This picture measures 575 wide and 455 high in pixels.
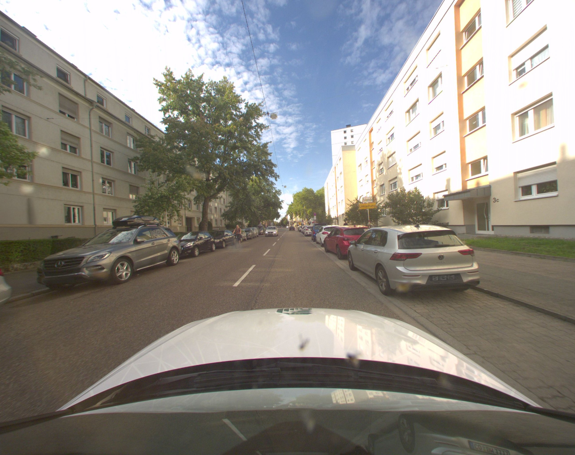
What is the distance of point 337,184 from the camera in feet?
159

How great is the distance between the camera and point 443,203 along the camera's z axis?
1675cm

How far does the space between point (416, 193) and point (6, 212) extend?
2843 centimetres

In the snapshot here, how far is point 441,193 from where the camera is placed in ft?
53.2

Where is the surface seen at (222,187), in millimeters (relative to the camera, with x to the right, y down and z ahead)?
(-8779, -4898, 27453)

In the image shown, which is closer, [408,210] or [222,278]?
[222,278]

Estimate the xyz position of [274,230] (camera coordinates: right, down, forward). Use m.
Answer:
(-2.59, 0.57, 32.87)

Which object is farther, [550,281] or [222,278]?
[222,278]

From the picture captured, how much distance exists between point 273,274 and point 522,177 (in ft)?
41.2

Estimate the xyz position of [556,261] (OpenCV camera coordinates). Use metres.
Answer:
(7.43, 0.98, 6.02)

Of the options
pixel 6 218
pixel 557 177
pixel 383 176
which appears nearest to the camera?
pixel 557 177

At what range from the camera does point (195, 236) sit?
14466 millimetres

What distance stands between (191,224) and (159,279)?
37730mm

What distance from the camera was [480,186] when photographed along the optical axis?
41.7 ft

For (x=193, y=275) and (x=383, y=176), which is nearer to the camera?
(x=193, y=275)

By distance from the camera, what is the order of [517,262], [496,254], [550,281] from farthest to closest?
[496,254]
[517,262]
[550,281]

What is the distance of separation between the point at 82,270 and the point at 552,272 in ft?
38.4

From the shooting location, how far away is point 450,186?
14831mm

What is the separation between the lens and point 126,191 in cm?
2434

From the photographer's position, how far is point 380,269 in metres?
4.75

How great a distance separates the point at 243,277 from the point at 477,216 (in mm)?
15162

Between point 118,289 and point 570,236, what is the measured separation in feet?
52.0

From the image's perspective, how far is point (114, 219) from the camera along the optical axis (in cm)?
2278
